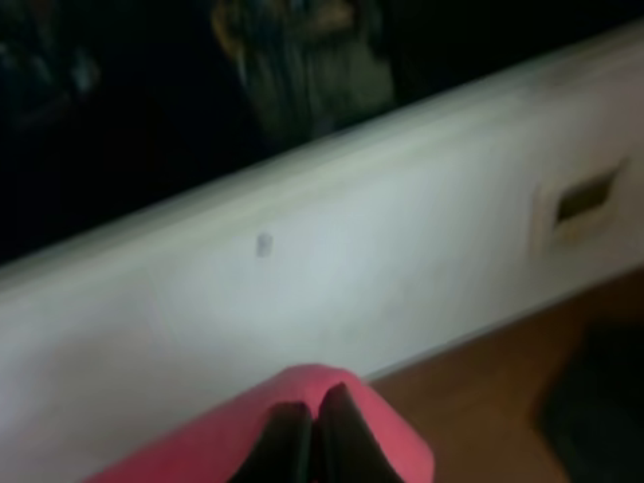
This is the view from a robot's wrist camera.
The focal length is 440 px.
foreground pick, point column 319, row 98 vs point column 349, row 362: point column 319, row 98
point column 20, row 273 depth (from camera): 45.6 cm
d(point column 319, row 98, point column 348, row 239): 16.5 cm
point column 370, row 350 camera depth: 66.5 cm
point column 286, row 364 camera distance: 62.6 cm
